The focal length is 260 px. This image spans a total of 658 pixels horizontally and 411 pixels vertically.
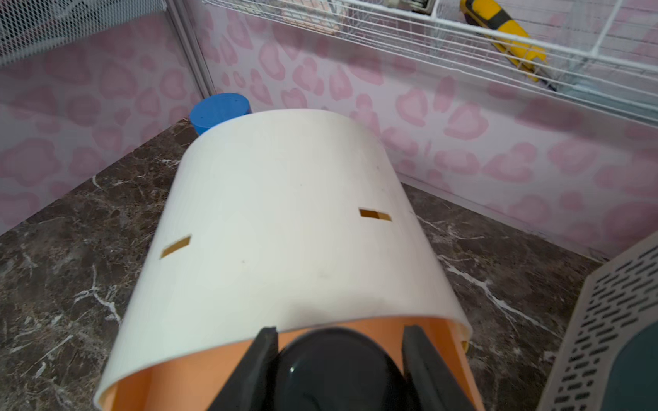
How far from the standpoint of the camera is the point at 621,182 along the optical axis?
1.129 feet

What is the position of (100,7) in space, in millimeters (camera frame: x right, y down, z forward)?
(-360, -292, 404)

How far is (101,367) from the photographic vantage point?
334 millimetres

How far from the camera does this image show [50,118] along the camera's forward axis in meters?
0.489

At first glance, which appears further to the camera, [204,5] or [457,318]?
[204,5]

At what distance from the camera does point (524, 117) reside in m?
0.359

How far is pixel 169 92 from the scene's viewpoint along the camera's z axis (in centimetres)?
64.3

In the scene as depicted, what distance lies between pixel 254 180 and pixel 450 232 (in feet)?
1.204

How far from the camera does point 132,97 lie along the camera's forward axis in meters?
0.583

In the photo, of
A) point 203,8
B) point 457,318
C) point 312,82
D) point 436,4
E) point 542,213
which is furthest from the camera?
point 203,8

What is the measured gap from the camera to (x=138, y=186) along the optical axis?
51.7 cm

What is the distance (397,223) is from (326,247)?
53 millimetres

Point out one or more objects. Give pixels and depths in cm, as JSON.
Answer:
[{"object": "white arch-topped cabinet", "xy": [287, 219], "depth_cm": 14.2}]

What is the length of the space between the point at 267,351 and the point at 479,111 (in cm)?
43.0

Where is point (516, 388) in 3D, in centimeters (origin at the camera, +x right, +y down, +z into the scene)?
(21.6, 19.6, 30.3)

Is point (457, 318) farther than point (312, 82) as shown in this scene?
No

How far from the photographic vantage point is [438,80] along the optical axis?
1.275ft

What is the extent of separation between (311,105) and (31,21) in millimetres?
424
